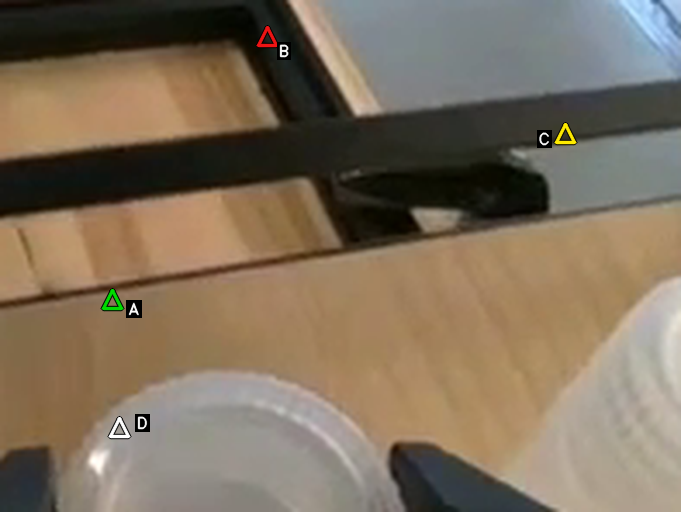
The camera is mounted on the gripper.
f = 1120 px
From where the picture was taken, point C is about 206 mm away.
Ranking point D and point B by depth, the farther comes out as point B.
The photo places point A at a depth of 196 mm.
